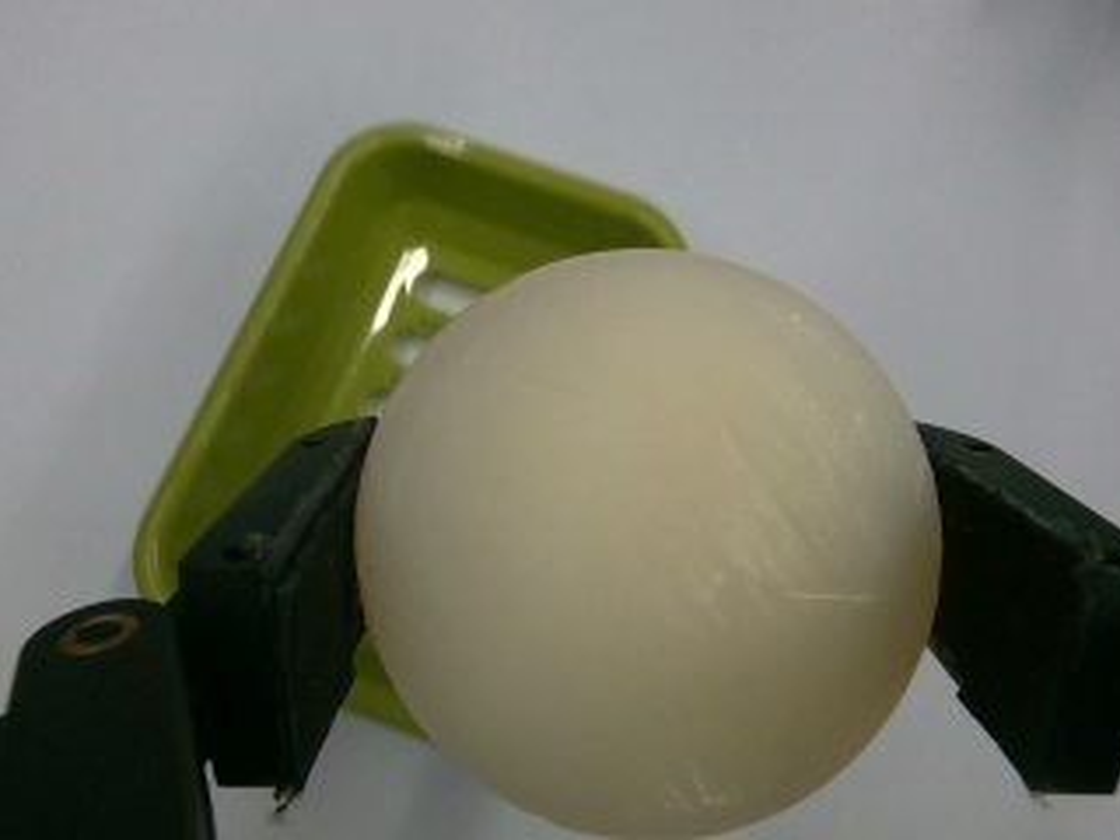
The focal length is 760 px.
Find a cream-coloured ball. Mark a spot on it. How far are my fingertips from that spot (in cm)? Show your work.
Where the fingertips would meet: at (632, 470), depth ≈ 11.4 cm
Cream-coloured ball: at (645, 516), depth ≈ 7.4 cm
Ahead = object depth − fingertip depth = 7.4 − 11.4 = -4.0 cm
Right of the fingertips ≈ -0.2 cm
Down from the fingertips ≈ 0.2 cm
Distance = √(ahead² + right² + down²) = √((-4.0)² + (-0.2)² + 0.2²) = 4.0 cm
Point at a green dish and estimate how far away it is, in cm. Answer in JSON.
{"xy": [435, 215], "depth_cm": 20.6}
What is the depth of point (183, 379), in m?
0.204
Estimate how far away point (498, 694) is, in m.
0.075
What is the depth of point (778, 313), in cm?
8.3
